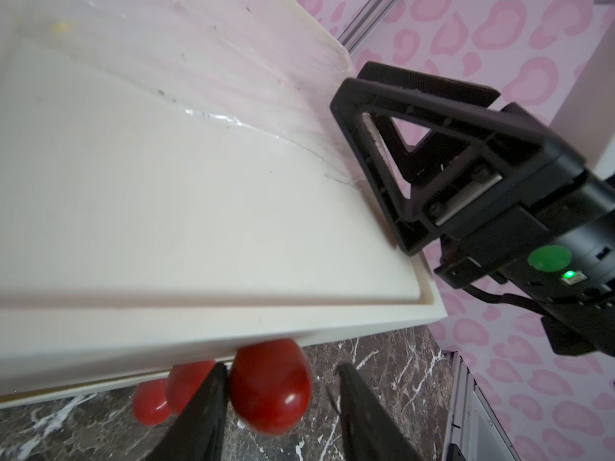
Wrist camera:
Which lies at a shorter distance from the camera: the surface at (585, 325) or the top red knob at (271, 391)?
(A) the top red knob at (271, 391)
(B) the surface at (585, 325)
(A) the top red knob at (271, 391)
